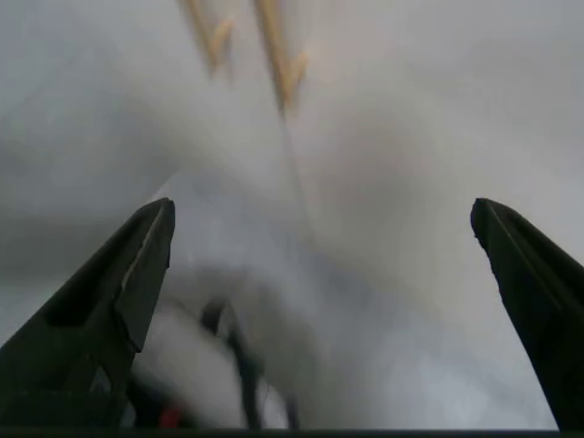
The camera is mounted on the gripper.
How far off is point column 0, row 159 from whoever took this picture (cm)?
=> 63.7 centimeters.
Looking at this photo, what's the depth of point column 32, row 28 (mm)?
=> 573 millimeters.
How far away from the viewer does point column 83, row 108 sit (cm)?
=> 70.0 centimeters.
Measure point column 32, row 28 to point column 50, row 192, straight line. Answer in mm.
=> 285 millimeters.
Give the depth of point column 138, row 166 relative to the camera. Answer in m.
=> 0.862 meters.
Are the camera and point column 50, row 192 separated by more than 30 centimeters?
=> Yes.
